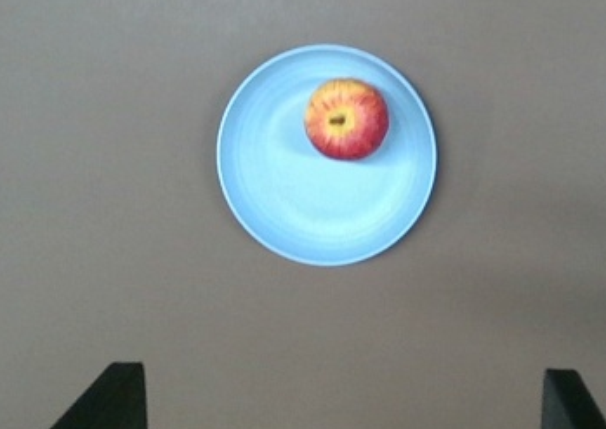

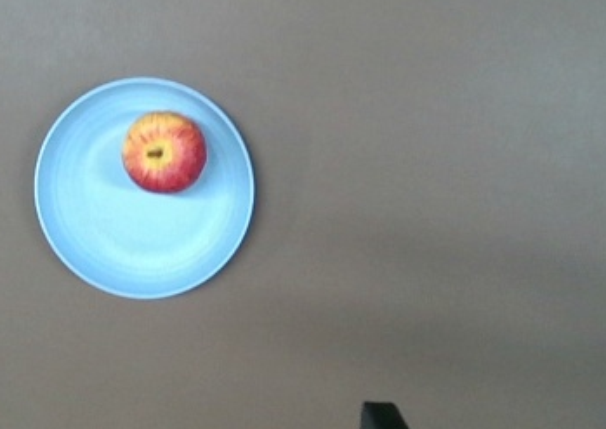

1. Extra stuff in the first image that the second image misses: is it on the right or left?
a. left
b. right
a.
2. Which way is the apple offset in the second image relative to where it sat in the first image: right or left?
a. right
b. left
b.
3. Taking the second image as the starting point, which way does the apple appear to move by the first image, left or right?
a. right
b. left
a.
